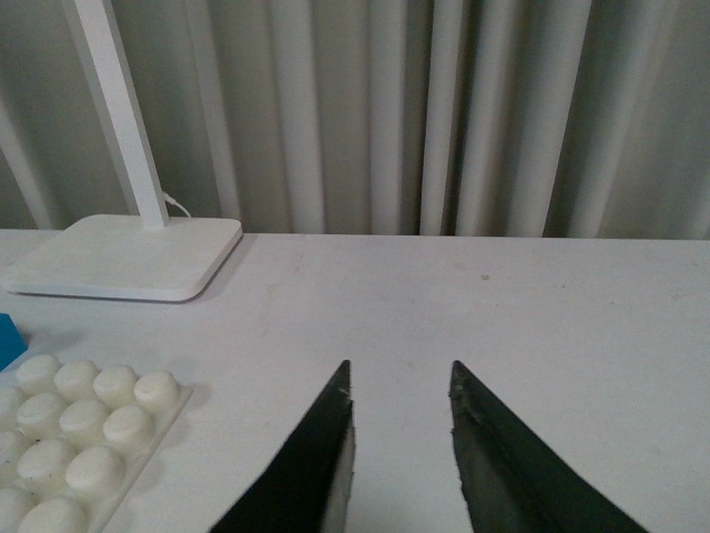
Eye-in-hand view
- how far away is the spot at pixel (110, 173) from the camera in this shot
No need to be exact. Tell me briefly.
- 58 cm.
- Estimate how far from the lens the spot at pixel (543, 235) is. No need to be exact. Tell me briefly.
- 57 cm, roughly.
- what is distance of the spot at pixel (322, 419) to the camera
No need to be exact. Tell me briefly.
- Approximately 8 cm.
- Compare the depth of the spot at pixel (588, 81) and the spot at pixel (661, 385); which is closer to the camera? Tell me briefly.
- The spot at pixel (661, 385), it seems.
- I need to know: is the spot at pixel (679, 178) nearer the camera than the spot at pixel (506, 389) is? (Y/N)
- N
